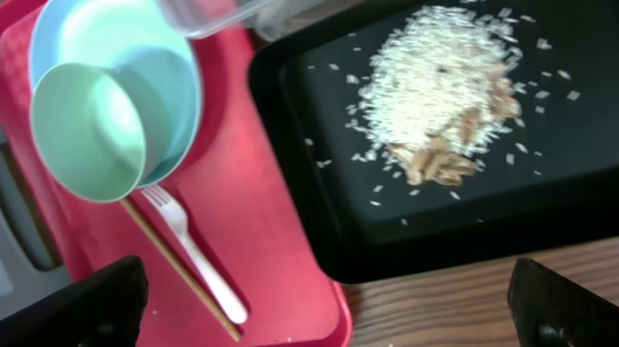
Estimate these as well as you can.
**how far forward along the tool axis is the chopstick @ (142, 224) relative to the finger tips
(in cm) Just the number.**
22.6

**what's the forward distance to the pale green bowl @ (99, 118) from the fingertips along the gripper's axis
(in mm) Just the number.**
261

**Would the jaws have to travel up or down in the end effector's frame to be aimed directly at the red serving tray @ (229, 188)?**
down

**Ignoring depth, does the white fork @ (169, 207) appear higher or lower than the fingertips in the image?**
Higher.

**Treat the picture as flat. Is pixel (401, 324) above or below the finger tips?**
Below.

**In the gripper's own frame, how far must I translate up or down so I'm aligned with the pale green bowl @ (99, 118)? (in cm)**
down by 6.2

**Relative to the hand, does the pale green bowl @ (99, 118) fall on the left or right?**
left

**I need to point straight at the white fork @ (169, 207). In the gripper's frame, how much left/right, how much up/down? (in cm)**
left by 15.1, down by 13.8

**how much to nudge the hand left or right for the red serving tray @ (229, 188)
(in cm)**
left by 9.0

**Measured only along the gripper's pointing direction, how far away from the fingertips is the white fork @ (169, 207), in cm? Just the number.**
22.3

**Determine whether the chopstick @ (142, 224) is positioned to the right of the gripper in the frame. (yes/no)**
No.

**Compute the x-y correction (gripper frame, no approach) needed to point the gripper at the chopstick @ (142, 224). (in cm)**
left by 18.2, down by 16.0

